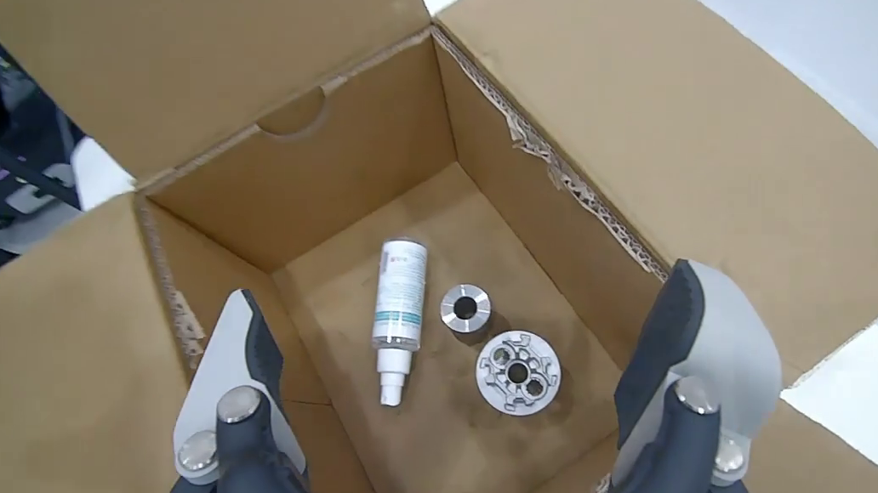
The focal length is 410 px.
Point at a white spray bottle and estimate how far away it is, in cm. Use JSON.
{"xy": [397, 297], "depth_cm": 32.4}
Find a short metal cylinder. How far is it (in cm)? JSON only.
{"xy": [465, 308], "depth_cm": 31.8}
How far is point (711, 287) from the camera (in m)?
0.086
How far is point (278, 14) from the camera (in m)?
0.242
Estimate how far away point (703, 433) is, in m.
0.067
